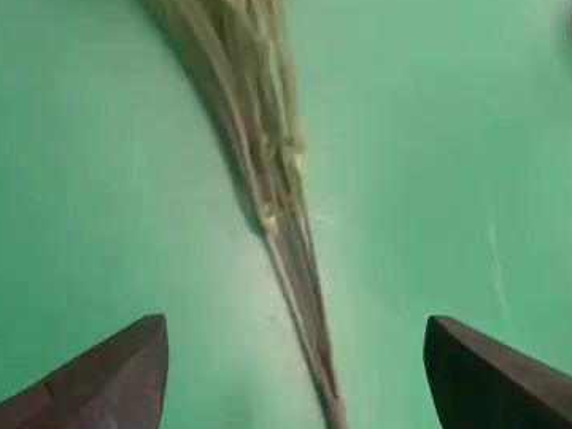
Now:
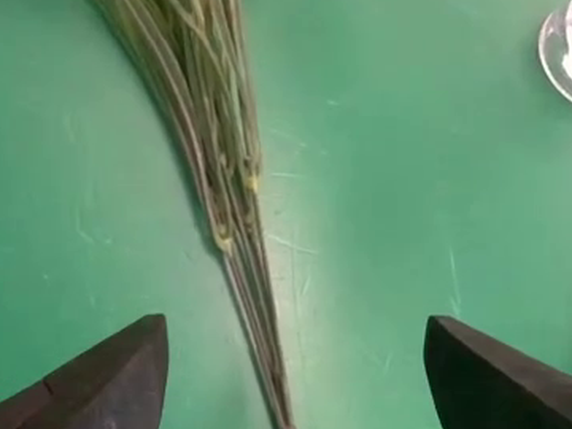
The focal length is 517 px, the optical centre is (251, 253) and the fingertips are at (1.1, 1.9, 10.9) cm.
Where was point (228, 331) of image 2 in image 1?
[273, 309]
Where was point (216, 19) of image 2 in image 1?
out of view
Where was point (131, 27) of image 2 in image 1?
[172, 11]
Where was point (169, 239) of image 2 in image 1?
[213, 220]
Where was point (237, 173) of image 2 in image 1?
[279, 153]
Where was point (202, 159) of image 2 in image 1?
[245, 138]
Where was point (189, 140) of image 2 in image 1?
[233, 121]
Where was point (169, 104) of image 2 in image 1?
[213, 88]
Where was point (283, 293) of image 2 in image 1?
[326, 271]
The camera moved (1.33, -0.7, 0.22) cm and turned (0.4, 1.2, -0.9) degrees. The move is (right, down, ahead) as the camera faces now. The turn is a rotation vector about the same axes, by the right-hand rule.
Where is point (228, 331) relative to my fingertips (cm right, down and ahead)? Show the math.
Same point in image 1: (273, 309)
Lens distortion: small
Corrected for the turn = (273, 309) rotated by (-0.4, -1.2, 0.9) degrees = (261, 313)
Shift in x = 261 − 228 = 33 px
Pixels from centre = 261 − 251 = 10 px
Depth = (focal length × move right − pixels from centre × move ahead) ÷ shift = (517 × 1.33 − 10 × 0.22) ÷ 33 = (687.61 − 2.2) ÷ 33 = 685.41 ÷ 33 = 20.8 cm
Right of the camera = (x − centre x) × depth ÷ focal length = (228 − 251) × 20.8 ÷ 517 = -0.9 cm
Down from the camera = (y − centre y) × depth ÷ focal length = (331 − 253) × 20.8 ÷ 517 = 3.1 cm
From the fingertips = (right, down, depth) − fingertips = (-0.9, 3.1, 20.8) − (1.1, 1.9, 10.9) = (-2.0, 1.2, 9.9) cm
Between the fingers? no
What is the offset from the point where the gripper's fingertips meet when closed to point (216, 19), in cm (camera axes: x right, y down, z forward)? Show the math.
Same point in image 1: out of view, so can't triangulate
Depth by eye ≈ 20.3 cm
Right of the camera = (x − centre x) × depth ÷ focal length = (216 − 251) × 20.3 ÷ 517 = -1.4 cm
Down from the camera = (y − centre y) × depth ÷ focal length = (19 − 253) × 20.3 ÷ 517 = -9.2 cm
From the fingertips = (right, down, depth) − fingertips = (-1.4, -9.2, 20.3) − (1.1, 1.9, 10.9) = (-2.5, -11.1, 9.4) cm
Between the fingers? no
